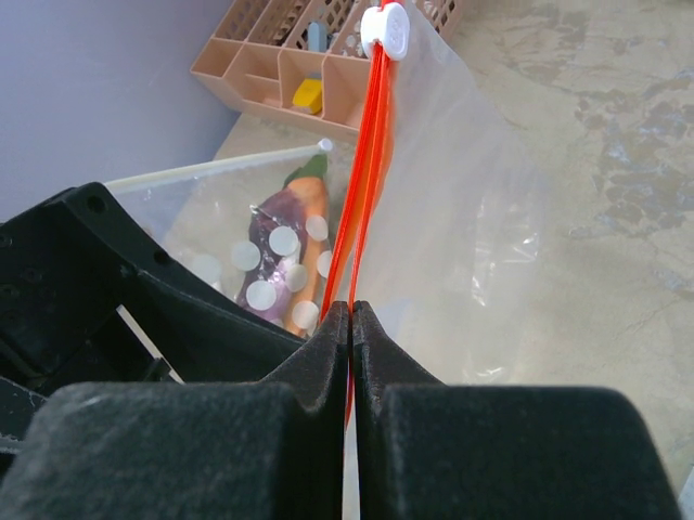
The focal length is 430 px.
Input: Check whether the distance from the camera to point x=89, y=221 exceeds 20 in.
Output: No.
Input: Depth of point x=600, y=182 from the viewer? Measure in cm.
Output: 41.2 cm.
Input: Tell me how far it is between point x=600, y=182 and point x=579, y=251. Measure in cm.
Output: 7.5 cm.
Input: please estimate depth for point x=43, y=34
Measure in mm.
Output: 496 mm.
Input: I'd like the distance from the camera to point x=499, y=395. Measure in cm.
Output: 3.4 cm.
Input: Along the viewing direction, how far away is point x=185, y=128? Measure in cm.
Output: 67.1 cm.
